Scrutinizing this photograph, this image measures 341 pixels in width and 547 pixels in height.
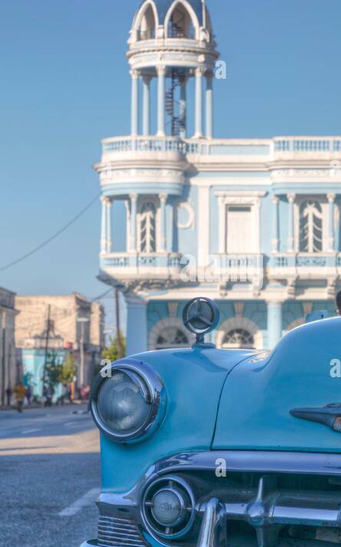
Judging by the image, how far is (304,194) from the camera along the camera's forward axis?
6031cm

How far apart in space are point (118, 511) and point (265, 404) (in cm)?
60

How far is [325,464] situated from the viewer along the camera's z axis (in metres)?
3.35

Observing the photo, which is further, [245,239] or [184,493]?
[245,239]

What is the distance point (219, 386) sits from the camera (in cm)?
383

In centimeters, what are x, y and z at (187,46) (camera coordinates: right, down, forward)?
(83, -1084, 6050)

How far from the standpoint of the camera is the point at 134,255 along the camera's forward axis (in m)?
59.2

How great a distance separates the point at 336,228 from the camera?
60.2 m

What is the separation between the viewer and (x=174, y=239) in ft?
198

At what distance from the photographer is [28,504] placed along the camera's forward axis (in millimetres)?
10918

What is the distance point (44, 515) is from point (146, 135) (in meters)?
51.1

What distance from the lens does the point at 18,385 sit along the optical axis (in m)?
62.4

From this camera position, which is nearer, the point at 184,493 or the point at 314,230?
the point at 184,493

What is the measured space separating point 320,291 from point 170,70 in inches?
514

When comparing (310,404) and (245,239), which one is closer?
(310,404)

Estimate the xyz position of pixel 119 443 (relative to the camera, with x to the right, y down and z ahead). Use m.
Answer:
(-0.16, 0.53, 3.94)

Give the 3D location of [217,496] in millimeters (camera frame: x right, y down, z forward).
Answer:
(135, 644, 3615)

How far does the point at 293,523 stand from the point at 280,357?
54 centimetres

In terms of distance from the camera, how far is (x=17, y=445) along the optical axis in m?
22.0

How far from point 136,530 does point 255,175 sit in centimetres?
5751

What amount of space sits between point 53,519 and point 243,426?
638 centimetres
